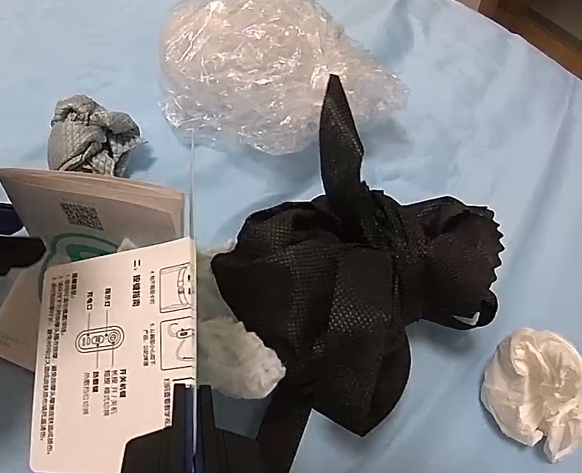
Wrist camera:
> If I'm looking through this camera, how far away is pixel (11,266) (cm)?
~17.2 centimeters
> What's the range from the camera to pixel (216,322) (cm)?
~17.6 centimeters
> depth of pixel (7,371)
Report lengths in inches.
~7.2 inches
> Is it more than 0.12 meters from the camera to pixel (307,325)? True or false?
true
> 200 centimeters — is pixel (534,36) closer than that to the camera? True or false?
true
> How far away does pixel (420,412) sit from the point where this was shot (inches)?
~7.6 inches
